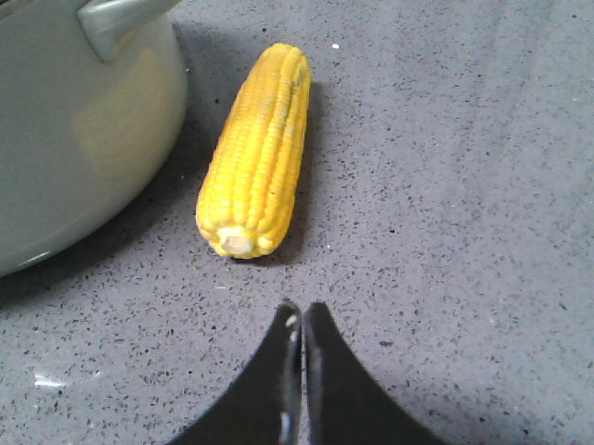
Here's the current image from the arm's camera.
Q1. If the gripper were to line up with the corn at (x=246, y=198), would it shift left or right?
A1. left

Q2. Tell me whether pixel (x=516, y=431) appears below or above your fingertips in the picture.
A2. below

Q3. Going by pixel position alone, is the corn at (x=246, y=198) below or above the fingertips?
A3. above

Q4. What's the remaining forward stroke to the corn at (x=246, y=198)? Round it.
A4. 0.11 metres

